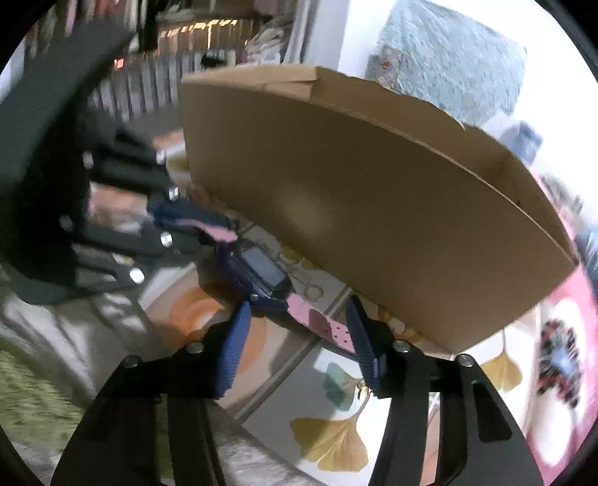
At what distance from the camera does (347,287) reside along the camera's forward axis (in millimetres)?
179

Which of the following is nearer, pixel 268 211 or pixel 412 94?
pixel 268 211

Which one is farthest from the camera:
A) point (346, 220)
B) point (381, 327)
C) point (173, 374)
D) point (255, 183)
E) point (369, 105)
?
point (369, 105)

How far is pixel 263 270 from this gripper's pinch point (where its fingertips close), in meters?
0.035

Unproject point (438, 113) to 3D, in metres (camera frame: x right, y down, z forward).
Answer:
(0.176, -0.167, 0.209)

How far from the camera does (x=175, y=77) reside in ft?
5.584

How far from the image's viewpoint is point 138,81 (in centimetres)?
142.5

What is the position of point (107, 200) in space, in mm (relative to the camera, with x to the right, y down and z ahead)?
(-237, -58, 212)

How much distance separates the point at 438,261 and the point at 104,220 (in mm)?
310

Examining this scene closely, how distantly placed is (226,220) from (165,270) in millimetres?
70

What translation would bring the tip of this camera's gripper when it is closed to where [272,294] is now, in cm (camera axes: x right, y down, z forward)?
(-1.5, -0.8, 0.8)

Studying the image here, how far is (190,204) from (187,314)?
79mm

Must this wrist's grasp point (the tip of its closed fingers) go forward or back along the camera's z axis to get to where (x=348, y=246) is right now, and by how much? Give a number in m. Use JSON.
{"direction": "forward", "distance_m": 0.021}

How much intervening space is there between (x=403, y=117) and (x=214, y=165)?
0.789 ft

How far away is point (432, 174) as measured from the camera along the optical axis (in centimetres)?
8.3

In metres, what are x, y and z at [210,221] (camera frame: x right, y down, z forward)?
(-0.060, -0.018, 0.155)

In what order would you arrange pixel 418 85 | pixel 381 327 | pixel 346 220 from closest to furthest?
1. pixel 381 327
2. pixel 346 220
3. pixel 418 85

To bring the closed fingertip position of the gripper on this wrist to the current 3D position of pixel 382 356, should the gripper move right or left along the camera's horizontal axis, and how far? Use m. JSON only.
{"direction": "right", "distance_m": 0.031}

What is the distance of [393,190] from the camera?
101 millimetres

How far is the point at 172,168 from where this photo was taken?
0.851ft

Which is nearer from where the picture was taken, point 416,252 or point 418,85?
point 416,252

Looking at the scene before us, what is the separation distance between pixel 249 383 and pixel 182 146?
331mm

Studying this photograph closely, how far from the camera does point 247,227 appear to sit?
0.209m

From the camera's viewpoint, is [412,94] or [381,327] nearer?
[381,327]

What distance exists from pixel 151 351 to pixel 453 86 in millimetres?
2293

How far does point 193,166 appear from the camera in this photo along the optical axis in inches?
8.84

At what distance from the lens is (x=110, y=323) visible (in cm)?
13.1
